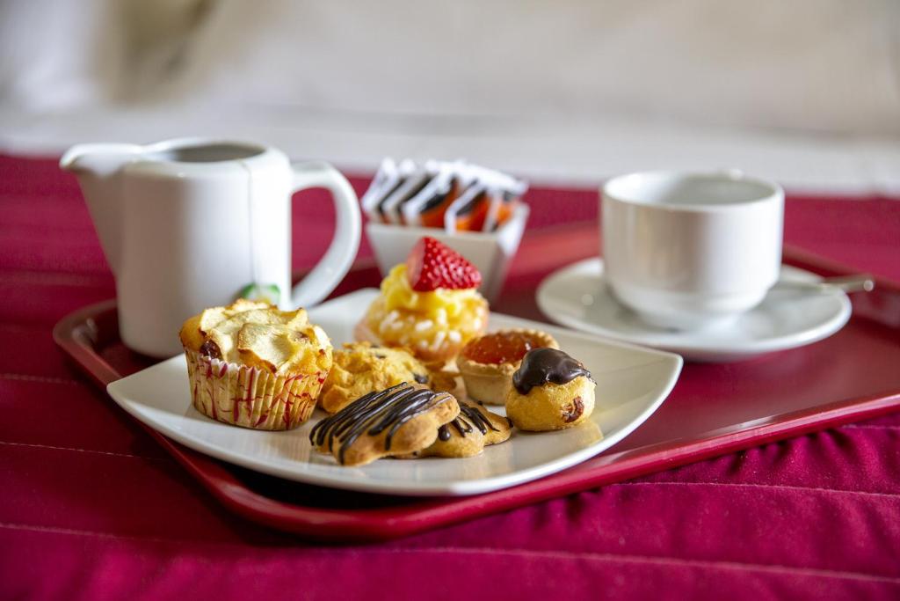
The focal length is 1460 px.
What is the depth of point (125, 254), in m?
0.644
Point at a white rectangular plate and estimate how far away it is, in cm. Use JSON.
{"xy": [413, 478], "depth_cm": 53.1}
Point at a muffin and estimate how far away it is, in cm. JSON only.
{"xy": [256, 365], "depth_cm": 57.0}
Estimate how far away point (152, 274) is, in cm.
63.9
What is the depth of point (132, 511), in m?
0.544
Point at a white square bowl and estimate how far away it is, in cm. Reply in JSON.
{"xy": [460, 242], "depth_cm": 72.2}
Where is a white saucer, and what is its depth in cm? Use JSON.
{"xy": [718, 344], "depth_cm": 65.3}
